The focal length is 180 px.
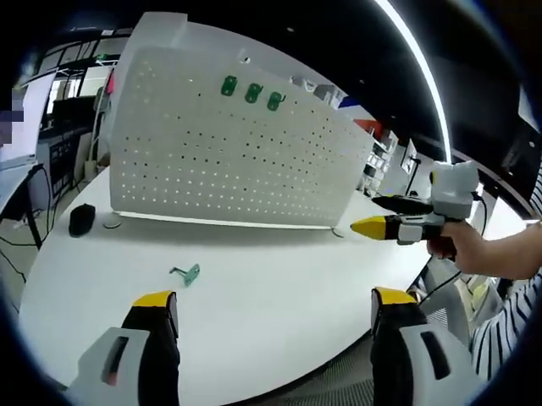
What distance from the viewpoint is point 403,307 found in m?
0.064

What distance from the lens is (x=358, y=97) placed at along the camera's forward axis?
9.845 ft

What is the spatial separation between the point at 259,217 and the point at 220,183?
0.481ft

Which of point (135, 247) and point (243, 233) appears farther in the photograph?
point (243, 233)

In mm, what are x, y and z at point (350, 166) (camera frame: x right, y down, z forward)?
(250, -137, 530)

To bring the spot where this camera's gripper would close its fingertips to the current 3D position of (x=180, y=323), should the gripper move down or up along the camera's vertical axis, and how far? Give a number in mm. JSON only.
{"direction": "down", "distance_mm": 103}

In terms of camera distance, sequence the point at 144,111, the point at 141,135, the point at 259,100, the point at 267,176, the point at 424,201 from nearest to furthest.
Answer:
the point at 424,201, the point at 144,111, the point at 141,135, the point at 259,100, the point at 267,176

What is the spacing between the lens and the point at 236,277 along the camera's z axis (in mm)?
298

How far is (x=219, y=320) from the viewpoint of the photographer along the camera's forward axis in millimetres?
209

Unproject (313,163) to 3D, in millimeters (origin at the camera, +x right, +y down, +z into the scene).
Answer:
(111, -121, 465)

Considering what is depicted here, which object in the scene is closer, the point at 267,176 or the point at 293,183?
the point at 267,176

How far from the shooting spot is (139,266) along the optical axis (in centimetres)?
22.8

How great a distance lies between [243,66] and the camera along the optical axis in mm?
271

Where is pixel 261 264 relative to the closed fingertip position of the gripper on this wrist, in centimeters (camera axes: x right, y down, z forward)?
(-2.1, 6.4, 23.1)

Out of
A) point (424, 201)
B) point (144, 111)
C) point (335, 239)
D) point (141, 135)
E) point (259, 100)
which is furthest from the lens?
point (335, 239)

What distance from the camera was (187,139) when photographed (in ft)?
1.007

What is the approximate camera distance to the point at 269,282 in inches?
12.35

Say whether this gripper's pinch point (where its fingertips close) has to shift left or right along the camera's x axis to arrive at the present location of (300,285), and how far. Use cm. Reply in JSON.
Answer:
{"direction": "right", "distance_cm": 5.7}

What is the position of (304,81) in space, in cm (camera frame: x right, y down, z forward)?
(51.1, -204.0, 232.3)

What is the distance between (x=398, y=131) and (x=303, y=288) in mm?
5153

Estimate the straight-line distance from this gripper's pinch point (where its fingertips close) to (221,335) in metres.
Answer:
0.151

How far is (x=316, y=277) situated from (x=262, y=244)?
0.146 metres

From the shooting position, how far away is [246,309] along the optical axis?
0.243 metres

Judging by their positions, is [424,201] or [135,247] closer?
[424,201]

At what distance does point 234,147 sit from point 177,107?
0.488 ft

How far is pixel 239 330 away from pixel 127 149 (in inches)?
14.91

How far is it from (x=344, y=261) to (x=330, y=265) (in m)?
0.061
